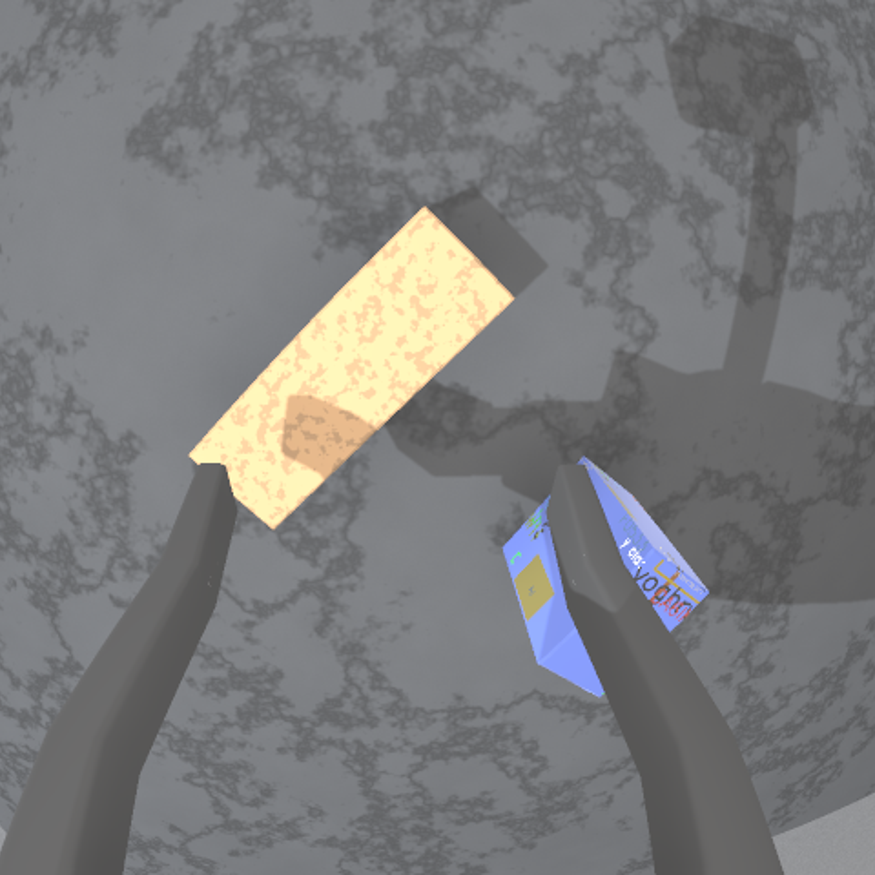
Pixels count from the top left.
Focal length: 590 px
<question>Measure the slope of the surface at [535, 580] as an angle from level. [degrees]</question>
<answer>90</answer>
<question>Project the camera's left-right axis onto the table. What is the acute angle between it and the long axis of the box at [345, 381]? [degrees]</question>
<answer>44</answer>
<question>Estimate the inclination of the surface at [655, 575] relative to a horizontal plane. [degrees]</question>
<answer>0</answer>
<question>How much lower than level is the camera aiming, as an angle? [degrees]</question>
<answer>70</answer>
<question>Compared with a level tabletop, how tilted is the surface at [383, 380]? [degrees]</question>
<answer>0</answer>
